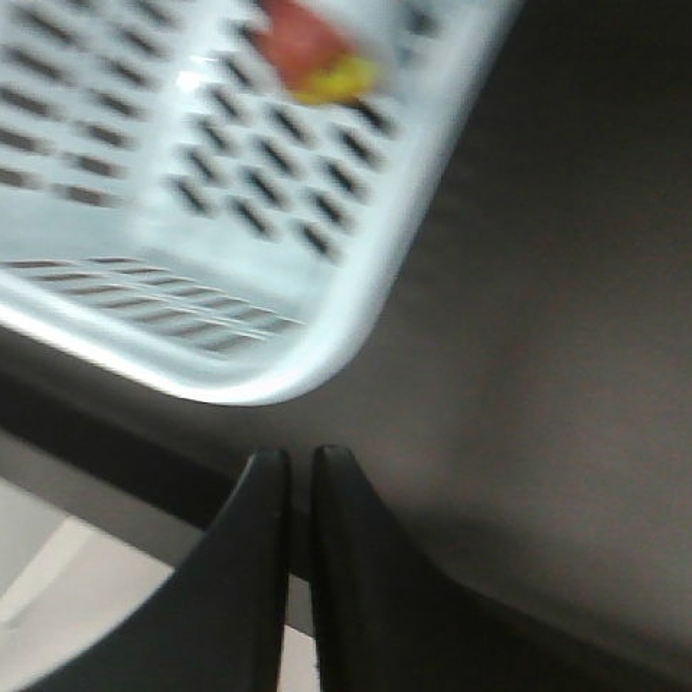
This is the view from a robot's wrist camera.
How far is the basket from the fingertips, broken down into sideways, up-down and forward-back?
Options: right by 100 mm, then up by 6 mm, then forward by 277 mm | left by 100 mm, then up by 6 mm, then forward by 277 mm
left by 100 mm, then up by 6 mm, then forward by 277 mm

